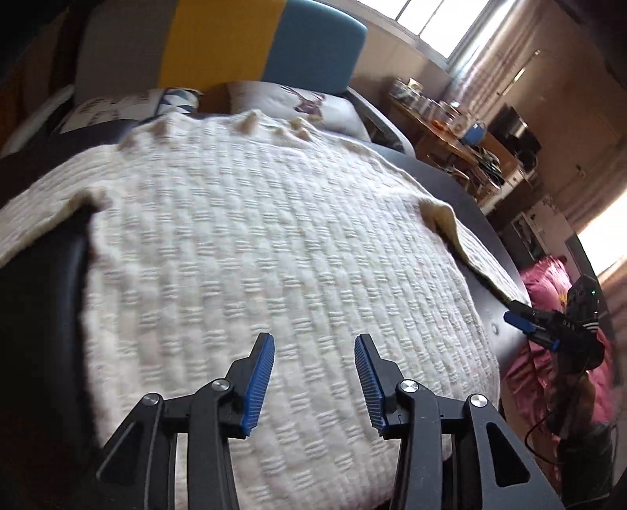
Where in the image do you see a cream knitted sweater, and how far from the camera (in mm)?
(243, 243), 195 mm

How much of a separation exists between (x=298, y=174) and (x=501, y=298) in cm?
43.9

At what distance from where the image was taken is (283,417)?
0.433 feet

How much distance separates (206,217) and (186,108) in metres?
0.579

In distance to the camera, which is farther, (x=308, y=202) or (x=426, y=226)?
(x=426, y=226)

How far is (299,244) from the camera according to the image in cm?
22.0

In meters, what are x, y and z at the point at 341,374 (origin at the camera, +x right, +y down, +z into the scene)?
(0.021, 0.072, 0.166)

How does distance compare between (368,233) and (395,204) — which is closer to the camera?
(368,233)

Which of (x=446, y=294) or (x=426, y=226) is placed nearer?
(x=446, y=294)

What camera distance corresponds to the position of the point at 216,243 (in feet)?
0.606

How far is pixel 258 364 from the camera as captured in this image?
0.090 metres

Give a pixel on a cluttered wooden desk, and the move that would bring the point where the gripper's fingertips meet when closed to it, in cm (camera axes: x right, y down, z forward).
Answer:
[450, 130], offset (87.8, -96.6, 101.8)

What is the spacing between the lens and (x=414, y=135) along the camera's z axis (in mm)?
1383

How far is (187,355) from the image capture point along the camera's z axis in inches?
5.18

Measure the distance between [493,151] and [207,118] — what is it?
2249mm

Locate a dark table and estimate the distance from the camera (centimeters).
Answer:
(482, 219), 57.7 centimeters

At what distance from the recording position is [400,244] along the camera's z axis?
0.935ft

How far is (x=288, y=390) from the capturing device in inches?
5.67

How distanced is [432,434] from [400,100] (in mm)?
1492

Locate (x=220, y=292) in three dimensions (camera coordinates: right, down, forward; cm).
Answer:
(-6.7, 1.2, 16.4)

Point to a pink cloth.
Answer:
(549, 283)
